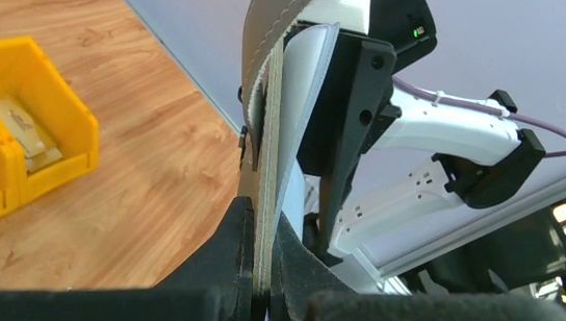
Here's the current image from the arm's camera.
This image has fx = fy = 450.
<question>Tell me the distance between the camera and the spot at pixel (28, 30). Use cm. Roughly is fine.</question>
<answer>65 cm</answer>
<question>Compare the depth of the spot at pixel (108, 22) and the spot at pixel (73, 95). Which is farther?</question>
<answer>the spot at pixel (108, 22)</answer>
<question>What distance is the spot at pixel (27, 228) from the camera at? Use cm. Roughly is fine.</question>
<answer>50 cm</answer>
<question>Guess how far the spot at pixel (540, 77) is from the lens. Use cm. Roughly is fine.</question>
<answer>79 cm</answer>
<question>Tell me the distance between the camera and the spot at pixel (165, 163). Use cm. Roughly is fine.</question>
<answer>72 cm</answer>
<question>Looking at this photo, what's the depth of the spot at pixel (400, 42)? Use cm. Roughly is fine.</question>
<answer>34 cm</answer>
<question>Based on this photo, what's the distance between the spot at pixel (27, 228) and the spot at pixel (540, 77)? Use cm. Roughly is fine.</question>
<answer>82 cm</answer>
